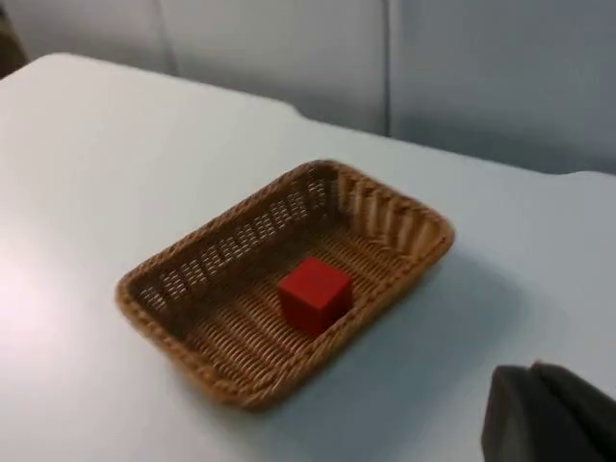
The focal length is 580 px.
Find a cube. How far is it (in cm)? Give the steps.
Position in the image: (314, 294)
Endpoints: (287, 320), (342, 270)
Size in pixels = √((342 − 287)² + (320 − 270)²) = 74 px
Physical size ≈ 7.1 cm
Depth = focal length × physical size ÷ size in pixels = 580 × 7.1 ÷ 74 = 55.6 cm
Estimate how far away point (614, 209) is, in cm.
67.1
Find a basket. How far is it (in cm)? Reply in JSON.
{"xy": [222, 241], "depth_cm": 60.1}
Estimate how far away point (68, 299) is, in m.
0.613
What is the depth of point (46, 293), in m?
0.621
